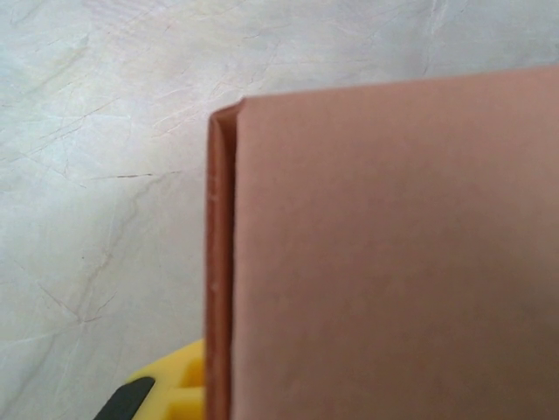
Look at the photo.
[request] Give the 3D distance separating point (53, 105) and point (31, 363). (in inches)
[reply] 6
[request] I'd like the distance from the camera to point (17, 280). (in inches)
[reply] 6
[request] Looking at this photo, what's the depth of point (261, 90) (inches)?
[reply] 7
[request] Roughly how far is point (261, 90) from point (58, 208) in the actual scene (inches)?
[reply] 5
[request] What's the camera's distance to point (31, 363) (inches)?
[reply] 5
[request] Is distance camera to point (58, 208) smaller than 3.8 inches?
[reply] nope
[request] How far is point (40, 139) from me, looking through this camera (inches)?
[reply] 7
